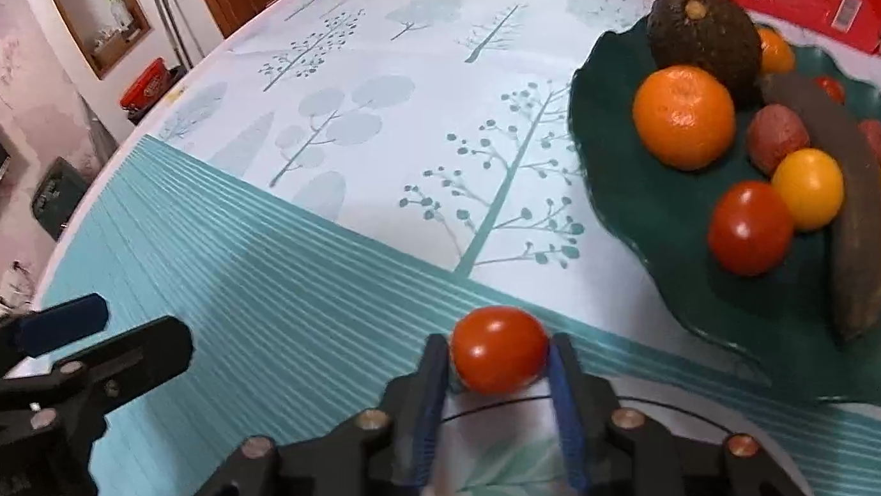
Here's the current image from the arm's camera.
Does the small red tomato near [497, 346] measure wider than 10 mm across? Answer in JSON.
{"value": true}
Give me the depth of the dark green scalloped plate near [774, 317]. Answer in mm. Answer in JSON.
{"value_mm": 113}
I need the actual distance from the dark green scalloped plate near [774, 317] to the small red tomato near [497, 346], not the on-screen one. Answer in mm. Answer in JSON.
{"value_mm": 100}
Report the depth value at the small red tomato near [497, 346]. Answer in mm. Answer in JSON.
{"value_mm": 110}
